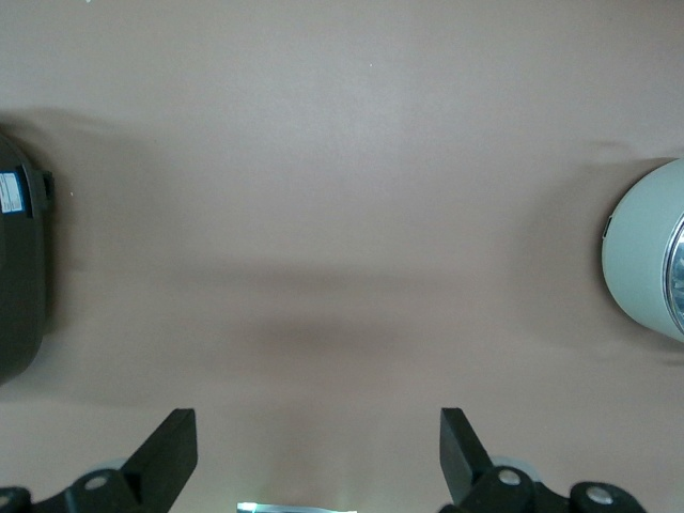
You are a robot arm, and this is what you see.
Prompt: How far off is the surface at (590, 316) from whoever took this picture? Roughly is fine.
Response: 611 millimetres.

Prompt: Tell me the distance between the camera and the rice cooker @ (650, 254). Roughly is fine.
Response: 485 millimetres.

Prompt: I want to know how far the surface at (229, 167) is from the camera. Roughly is fine.
Response: 565 millimetres.

Prompt: Measure the straight-line distance from the rice cooker @ (650, 254) to the surface at (115, 185). Roughly is fine.
Response: 689 millimetres.

Prompt: Estimate depth: the surface at (181, 219). Roughly is fine.
Response: 577 millimetres.

Prompt: Any idea how far the surface at (229, 167) is from the surface at (648, 363)? Roughly is fine.
Response: 687 millimetres.

Prompt: How far apart are the surface at (135, 45) and the surface at (590, 316) in real space, point to point? Roughly is fine.
Response: 738 millimetres.

Prompt: Find the depth of the surface at (135, 45). Roughly is fine.
Response: 533 millimetres.

